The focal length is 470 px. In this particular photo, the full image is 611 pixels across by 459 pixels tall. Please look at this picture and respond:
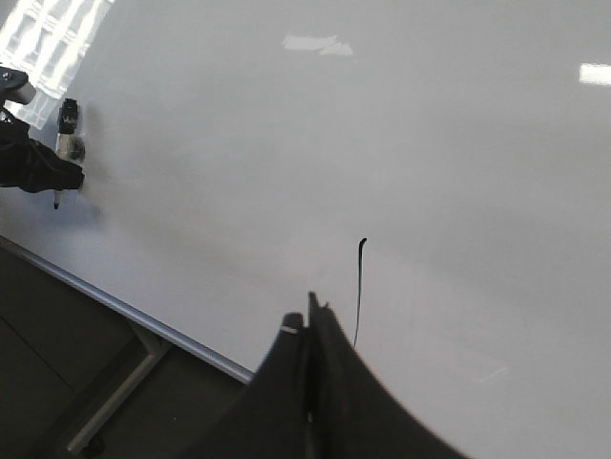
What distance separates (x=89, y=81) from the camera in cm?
55.6

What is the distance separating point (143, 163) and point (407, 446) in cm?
51.9

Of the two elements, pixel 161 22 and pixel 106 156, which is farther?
pixel 106 156

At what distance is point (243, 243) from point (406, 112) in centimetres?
20.9

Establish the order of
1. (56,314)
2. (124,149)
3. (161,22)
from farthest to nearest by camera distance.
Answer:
(56,314) > (124,149) > (161,22)

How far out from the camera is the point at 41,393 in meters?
1.070

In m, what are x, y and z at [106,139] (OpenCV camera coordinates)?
(-0.232, -0.094, 0.560)

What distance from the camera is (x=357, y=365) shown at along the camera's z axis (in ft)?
0.283

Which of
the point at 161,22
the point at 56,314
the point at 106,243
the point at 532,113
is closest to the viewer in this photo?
the point at 532,113

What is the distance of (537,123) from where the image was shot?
12.55 inches

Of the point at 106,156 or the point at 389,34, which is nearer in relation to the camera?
the point at 389,34

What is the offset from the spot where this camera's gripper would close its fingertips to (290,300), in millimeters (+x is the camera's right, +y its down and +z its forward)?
(-15, 49, 345)

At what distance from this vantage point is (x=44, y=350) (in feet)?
3.401

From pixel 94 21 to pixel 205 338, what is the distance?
1.240 ft

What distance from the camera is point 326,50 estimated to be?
39.3 cm

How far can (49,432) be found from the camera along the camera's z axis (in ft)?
3.672

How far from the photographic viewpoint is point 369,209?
397mm

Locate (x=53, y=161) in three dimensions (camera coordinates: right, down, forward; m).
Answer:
(-0.285, -0.066, 0.543)

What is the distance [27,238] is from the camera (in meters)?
0.693

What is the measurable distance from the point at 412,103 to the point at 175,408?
3.634 feet

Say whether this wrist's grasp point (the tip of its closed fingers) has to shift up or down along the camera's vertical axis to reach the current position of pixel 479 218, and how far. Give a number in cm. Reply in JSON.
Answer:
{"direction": "up", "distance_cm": 3.2}

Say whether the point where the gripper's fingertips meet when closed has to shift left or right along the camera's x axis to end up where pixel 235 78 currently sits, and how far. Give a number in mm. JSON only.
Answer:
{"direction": "left", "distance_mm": 67}

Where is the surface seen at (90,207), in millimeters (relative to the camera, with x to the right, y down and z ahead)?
(-270, -13, 601)

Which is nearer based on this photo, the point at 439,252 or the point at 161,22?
the point at 439,252

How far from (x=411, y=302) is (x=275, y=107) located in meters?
0.210

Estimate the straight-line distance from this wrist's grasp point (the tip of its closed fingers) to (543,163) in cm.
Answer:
26.8

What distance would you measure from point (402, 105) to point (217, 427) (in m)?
0.332
